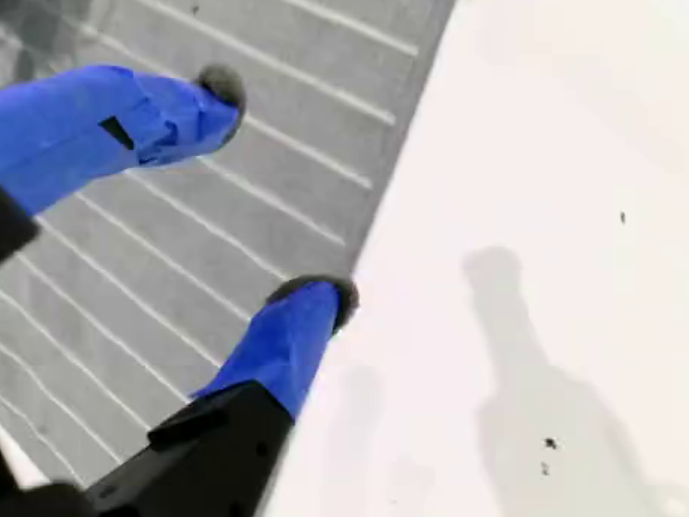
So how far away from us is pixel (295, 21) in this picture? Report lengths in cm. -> Around 27.1 centimeters
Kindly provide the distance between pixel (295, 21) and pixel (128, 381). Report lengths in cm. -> Around 18.8 centimeters
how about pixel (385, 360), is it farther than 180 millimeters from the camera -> Yes
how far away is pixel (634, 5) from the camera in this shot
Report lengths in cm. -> Around 19.6 centimeters
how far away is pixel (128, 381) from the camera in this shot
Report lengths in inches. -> Around 13.2 inches
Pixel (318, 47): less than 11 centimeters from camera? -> No
